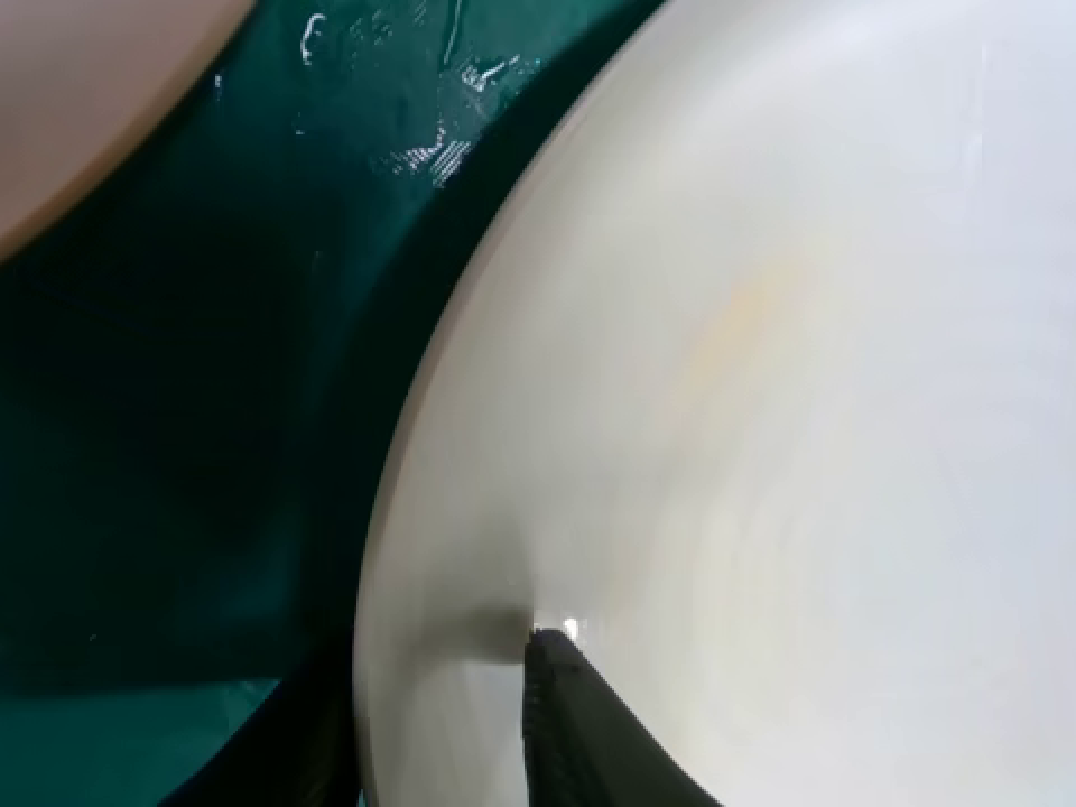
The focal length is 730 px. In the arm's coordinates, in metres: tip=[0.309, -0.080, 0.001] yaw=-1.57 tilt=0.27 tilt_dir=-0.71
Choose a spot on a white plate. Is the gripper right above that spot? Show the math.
White plate: at (781, 438)
Spot straight below the gripper: (434, 643)
Offset right in the image ≈ 0.053 m
Offset up in the image ≈ 0.025 m
Image right, in the arm's axes = (cos(yaw), sin(yaw)) = (cos(-1.57), sin(-1.57)) = (0.001, -1.000)
Image up, in the arm's axes = (-sin(yaw), cos(yaw)) = (1.000, 0.001)
Move = offset right * image right + offset up * image up = 0.053 * (0.001, -1.000) + 0.025 * (1.000, 0.001) = (0.025, -0.053) m
Target = tip + move = (0.309, -0.080) + (0.025, -0.053) = (0.334, -0.133) m
Distance to move = sqrt(0.025^2 + (-0.053)^2) = 0.059 m
Lined up (within 0.02 m)? 0.059 >= 0.02, so no
